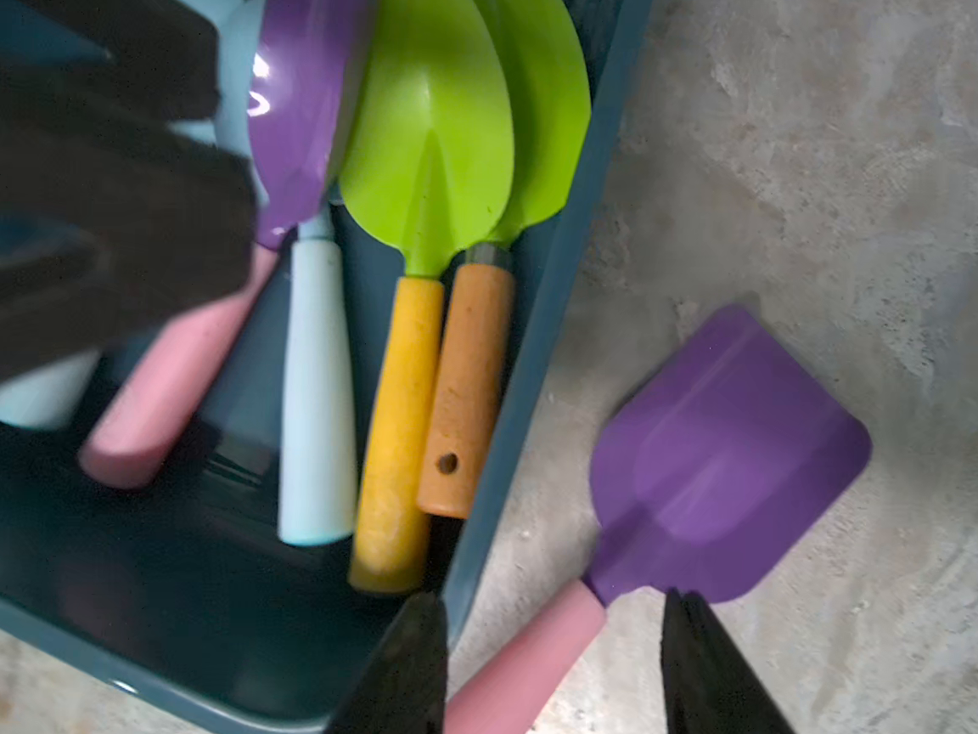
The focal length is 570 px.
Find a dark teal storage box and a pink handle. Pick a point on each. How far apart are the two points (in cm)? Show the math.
Dark teal storage box: at (157, 588), depth ≈ 17.8 cm
Pink handle: at (497, 704), depth ≈ 19.2 cm
Offset in the image plane ≈ 11.3 cm
Depth offset = 19.2 - 17.8 = 1.4 cm
Distance = √(offset in the image plane² + depth offset²) = √(11.3² + 1.4²) = 11.4 cm
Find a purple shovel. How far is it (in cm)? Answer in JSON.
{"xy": [734, 449], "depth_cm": 19.8}
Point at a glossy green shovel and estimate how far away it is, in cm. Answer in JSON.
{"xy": [429, 160], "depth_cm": 20.8}
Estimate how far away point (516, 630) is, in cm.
20.3
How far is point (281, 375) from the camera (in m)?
0.23
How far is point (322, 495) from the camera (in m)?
0.19
